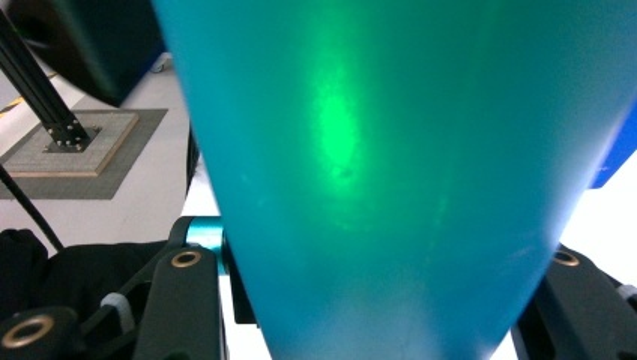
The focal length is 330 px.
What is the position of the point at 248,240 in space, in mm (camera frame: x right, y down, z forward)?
(-12, 10, 55)

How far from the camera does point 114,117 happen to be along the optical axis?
1720 mm

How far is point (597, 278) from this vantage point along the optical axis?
0.067m

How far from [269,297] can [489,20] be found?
56 millimetres

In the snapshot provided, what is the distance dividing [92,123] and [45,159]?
11.54 inches

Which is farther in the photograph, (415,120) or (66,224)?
(66,224)

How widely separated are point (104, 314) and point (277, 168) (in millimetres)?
53

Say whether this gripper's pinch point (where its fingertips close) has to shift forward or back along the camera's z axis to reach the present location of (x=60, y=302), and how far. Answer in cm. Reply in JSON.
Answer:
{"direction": "forward", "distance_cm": 18.2}

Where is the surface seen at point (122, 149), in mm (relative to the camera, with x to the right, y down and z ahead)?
(-928, -144, 1541)

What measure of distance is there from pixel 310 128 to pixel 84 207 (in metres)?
1.547

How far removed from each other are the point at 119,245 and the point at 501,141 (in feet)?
1.303

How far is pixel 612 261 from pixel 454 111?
298mm

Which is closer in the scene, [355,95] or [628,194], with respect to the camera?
[355,95]

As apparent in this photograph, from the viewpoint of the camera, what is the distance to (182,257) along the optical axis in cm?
7.4

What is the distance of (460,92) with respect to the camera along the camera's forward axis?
0.035 m

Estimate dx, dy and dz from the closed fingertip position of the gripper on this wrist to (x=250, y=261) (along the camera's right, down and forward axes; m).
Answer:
(-0.021, 0.008, -0.054)

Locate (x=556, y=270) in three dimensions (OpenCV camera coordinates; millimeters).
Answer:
(51, 20, 69)

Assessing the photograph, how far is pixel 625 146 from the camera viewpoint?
25.7cm

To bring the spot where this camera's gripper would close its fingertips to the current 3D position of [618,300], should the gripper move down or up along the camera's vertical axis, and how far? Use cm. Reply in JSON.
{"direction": "down", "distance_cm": 1.7}

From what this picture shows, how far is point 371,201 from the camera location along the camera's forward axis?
0.143ft

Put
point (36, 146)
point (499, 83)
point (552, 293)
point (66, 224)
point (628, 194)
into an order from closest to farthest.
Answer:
point (499, 83) → point (552, 293) → point (628, 194) → point (66, 224) → point (36, 146)

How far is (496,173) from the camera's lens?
4.0 cm

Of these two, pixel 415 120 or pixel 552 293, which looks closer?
pixel 415 120

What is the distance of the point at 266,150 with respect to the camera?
42 mm

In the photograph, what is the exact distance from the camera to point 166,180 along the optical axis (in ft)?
4.471

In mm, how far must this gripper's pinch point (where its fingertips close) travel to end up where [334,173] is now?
71

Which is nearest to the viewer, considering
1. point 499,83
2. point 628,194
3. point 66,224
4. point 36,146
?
point 499,83
